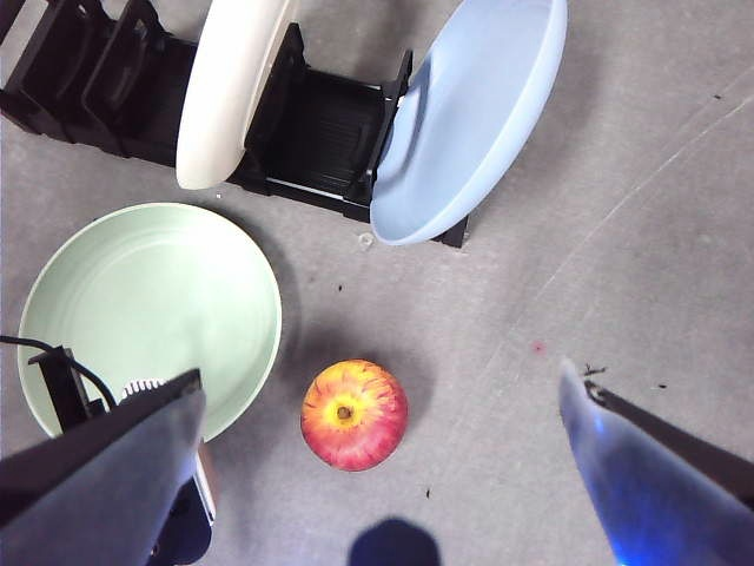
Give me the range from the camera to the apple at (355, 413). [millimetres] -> Approximately 337 millimetres.
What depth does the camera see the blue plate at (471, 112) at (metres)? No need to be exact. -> The blue plate at (471, 112) sits about 0.37 metres away.
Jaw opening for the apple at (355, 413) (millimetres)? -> About 68 millimetres across.
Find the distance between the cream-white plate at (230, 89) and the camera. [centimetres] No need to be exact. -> About 29 centimetres.
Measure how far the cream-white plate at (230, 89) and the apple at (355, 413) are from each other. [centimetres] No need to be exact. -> Just about 20 centimetres.
